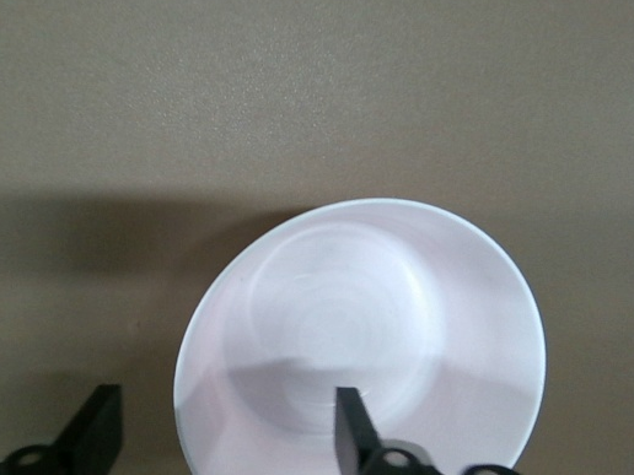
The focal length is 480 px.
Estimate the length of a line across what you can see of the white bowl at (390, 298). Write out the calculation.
Actual span ≈ 12.0 cm
Opposite edges: (173, 397), (534, 307)
Span in the image = sqrt((534 - 173)^2 + (397 - 307)^2) = 372 px
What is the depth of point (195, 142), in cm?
17.1
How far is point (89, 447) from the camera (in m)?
0.131
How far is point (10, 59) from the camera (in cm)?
15.9
